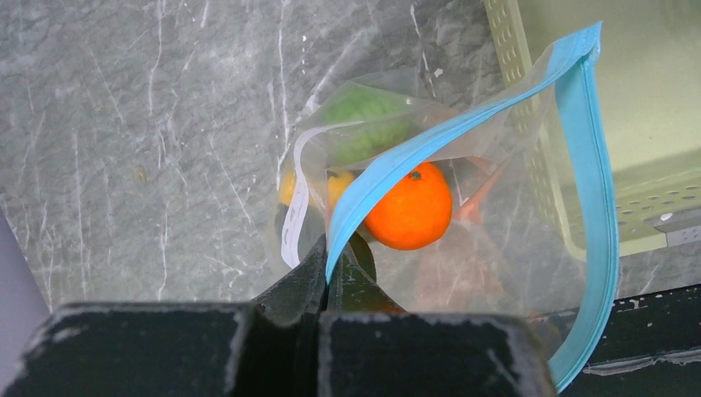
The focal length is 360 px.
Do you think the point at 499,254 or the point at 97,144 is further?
the point at 97,144

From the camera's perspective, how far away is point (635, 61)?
0.300m

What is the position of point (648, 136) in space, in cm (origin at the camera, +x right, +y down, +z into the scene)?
(26.3, -5.7, 31.0)

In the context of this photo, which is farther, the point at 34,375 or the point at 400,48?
the point at 400,48

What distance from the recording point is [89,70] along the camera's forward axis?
36.6 centimetres

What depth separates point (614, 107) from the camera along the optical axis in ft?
1.015

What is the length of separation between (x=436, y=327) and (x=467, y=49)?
333mm

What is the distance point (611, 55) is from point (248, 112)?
1.083 feet

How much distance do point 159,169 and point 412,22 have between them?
29.3cm

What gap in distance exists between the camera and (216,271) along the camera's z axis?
0.392 metres

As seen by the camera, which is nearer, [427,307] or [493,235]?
[493,235]

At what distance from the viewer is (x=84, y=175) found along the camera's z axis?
39.0 cm

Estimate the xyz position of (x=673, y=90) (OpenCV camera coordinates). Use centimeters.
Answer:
(27.6, -9.4, 30.1)

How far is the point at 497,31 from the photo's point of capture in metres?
0.291

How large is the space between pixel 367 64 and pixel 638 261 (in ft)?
1.033

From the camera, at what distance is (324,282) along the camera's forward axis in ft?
0.310

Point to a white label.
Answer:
(294, 207)

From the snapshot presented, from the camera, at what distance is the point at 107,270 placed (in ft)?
1.347
